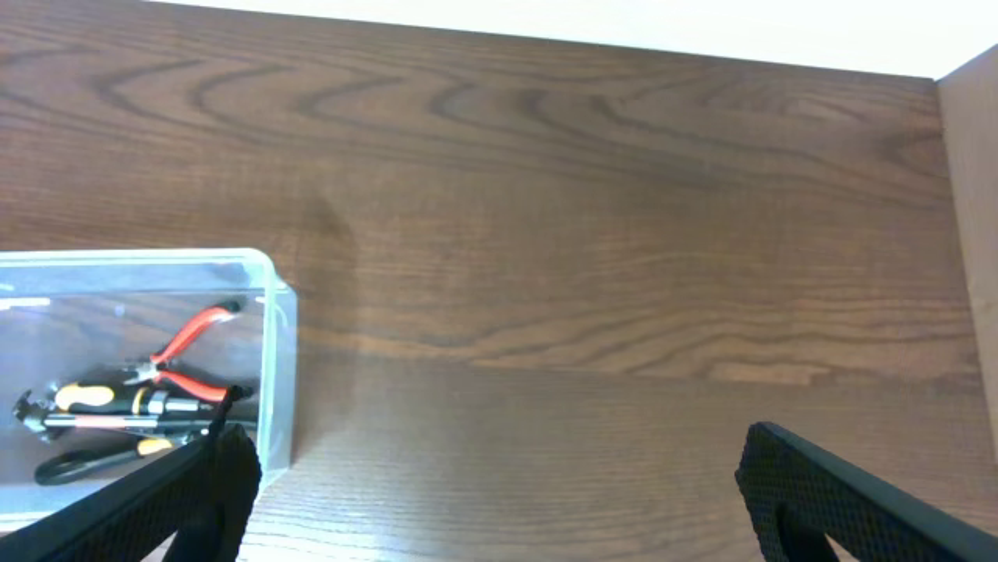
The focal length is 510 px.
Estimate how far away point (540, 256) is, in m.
0.49
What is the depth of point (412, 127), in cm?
51.5
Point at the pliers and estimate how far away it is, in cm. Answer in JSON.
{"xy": [150, 372], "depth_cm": 42.8}
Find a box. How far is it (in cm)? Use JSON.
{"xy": [95, 305], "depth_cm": 45.6}
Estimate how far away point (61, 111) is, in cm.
49.5
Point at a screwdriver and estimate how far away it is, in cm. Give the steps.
Position in the image: (81, 397)
Endpoints: (55, 396), (204, 401)
Apparent size = √((204 - 55)² + (401 - 396)²) = 149 px
Actual size ≈ 11.7 cm
Distance from the camera = focal length · actual size / apparent size = 510 · 11.7 / 149 = 40.0 cm
